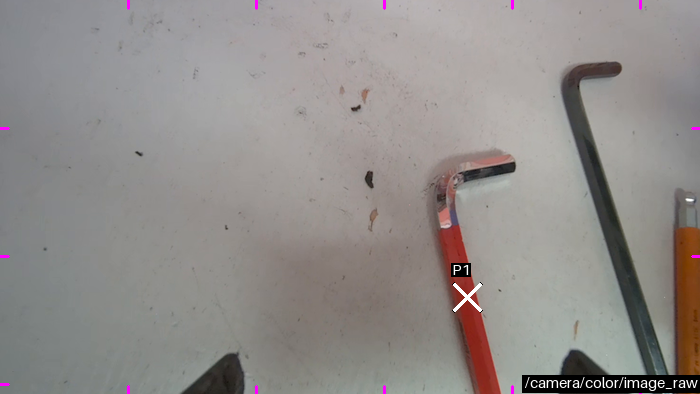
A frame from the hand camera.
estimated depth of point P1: 0.154 meters
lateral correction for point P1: right: 0.035 meters
